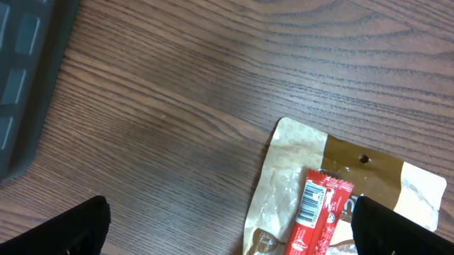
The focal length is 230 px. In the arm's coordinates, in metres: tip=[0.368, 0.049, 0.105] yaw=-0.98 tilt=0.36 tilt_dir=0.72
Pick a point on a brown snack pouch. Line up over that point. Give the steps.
Brown snack pouch: at (407, 188)
Spot straight below the gripper: (233, 154)
Error right in the image ~ 0.145 m
Error up in the image ~ -0.024 m
Image right, in the arm's axes = (cos(yaw), sin(yaw)) = (cos(-0.98), sin(-0.98)) = (0.557, -0.830)
Image up, in the arm's axes = (-sin(yaw), cos(yaw)) = (0.830, 0.557)
Move = error right * image right + error up * image up = 0.145 * (0.557, -0.830) + (-0.024) * (0.830, 0.557) = (0.061, -0.134) m
Target = tip + move = (0.368, 0.049) + (0.061, -0.134) = (0.429, -0.085) m
Distance to move = sqrt(0.061**2 + (-0.134)**2) = 0.147 m
Lined up before moving (within 0.02 m)? 0.147 >= 0.02, so no
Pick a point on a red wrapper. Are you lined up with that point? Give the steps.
Red wrapper: at (327, 191)
Spot straight below the gripper: (233, 154)
Error right in the image ~ 0.071 m
Error up in the image ~ -0.020 m
Image right, in the arm's axes = (cos(yaw), sin(yaw)) = (cos(-0.98), sin(-0.98)) = (0.557, -0.830)
Image up, in the arm's axes = (-sin(yaw), cos(yaw)) = (0.830, 0.557)
Move = error right * image right + error up * image up = 0.071 * (0.557, -0.830) + (-0.020) * (0.830, 0.557) = (0.023, -0.070) m
Target = tip + move = (0.368, 0.049) + (0.023, -0.070) = (0.391, -0.021) m
Distance to move = sqrt(0.023**2 + (-0.070)**2) = 0.074 m
Lined up (within 0.02 m)? 0.074 >= 0.02, so no
